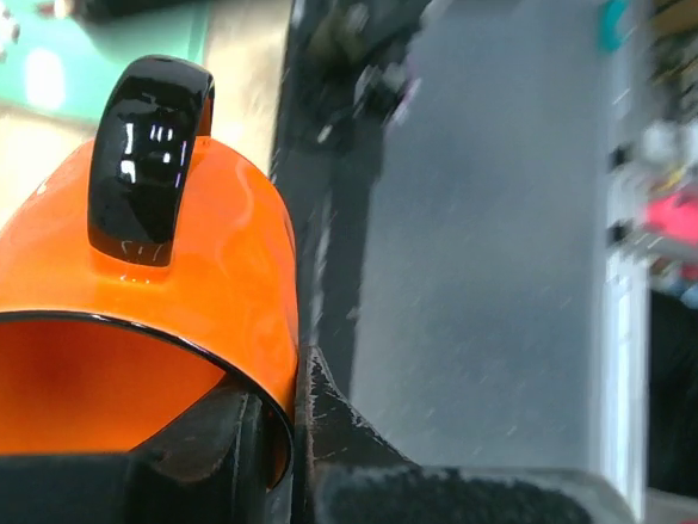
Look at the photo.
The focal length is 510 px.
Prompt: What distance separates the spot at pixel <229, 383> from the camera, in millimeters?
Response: 106 millimeters.

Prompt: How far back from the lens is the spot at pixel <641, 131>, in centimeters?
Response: 79.6 centimeters.

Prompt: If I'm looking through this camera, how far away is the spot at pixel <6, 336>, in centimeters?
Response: 13.2 centimeters.

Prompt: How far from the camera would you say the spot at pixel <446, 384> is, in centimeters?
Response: 57.6 centimeters.

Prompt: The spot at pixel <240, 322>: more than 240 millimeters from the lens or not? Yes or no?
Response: No.

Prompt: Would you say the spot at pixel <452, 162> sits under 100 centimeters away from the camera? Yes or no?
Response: Yes.

